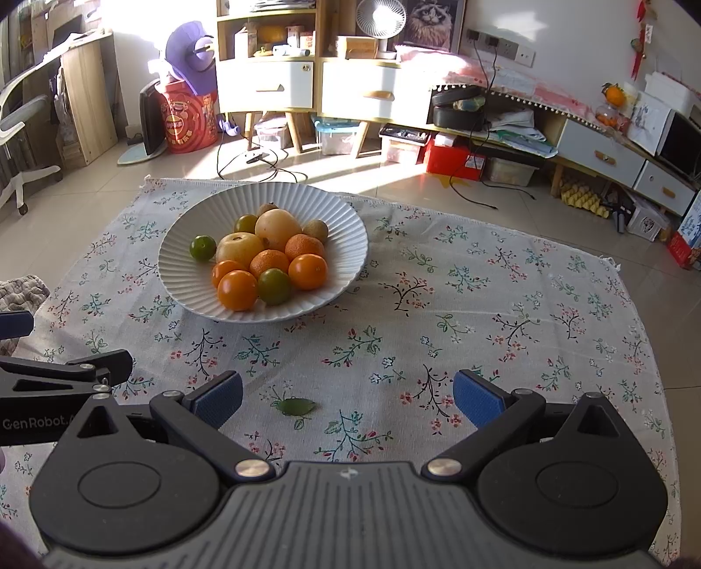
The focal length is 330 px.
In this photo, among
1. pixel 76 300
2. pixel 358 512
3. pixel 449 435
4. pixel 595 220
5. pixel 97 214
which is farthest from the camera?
pixel 595 220

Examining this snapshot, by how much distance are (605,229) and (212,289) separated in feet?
4.959

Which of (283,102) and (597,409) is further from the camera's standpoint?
(283,102)

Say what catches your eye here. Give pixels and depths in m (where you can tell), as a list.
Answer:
- small fan (378, 17)
- single green leaf (298, 405): 0.237 m
- floral cloth (438, 306): 0.312 m

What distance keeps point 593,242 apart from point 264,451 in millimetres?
1318

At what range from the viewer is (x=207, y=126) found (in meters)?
1.181

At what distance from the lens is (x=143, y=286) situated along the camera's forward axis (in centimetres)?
29.8

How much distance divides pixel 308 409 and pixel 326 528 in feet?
0.664

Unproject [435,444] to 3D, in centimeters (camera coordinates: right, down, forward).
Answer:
(6.6, 11.0, 22.0)

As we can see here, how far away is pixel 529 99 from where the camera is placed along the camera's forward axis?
2.823 ft

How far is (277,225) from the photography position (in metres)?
0.306

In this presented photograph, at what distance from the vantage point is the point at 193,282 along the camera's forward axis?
0.912ft

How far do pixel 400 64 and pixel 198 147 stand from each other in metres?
0.908

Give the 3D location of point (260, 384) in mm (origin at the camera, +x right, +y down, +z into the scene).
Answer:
(-69, 69, 249)

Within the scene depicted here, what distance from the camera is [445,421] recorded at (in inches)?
9.18

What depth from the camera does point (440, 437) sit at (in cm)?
22.4

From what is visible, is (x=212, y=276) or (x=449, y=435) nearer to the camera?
(x=449, y=435)

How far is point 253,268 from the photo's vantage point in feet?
0.908
